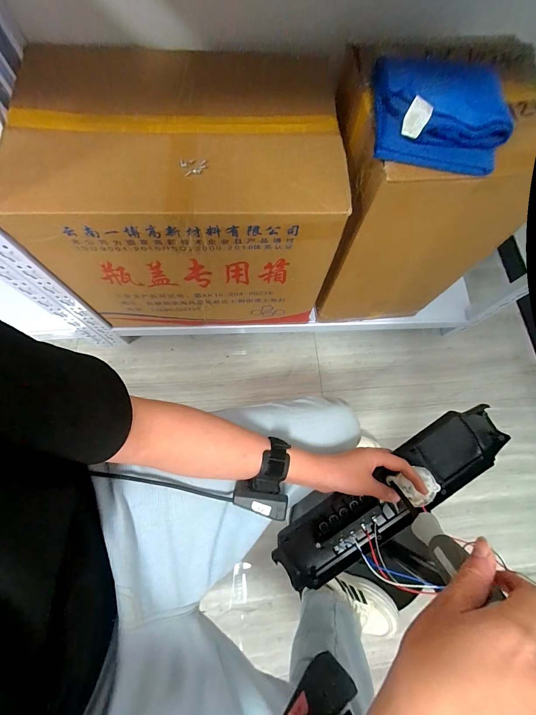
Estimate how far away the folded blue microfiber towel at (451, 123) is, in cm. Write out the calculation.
Edges: (373, 117), (513, 117)
Physical span: about 19.6 cm
Apparent span = 513 - 373 = 140 px
Focal length: about 300 px
Depth = focal length * physical span / apparent span = 300 * 19.6 / 140 = 42.0 cm
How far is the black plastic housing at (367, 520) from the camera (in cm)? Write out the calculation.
Edges: (276, 564), (490, 418)
Physical span: about 37.2 cm
Apparent span = sqrt((490 - 276)^2 + (564 - 418)^2) = 259 px
Depth = focal length * physical span / apparent span = 300 * 37.2 / 259 = 43.1 cm
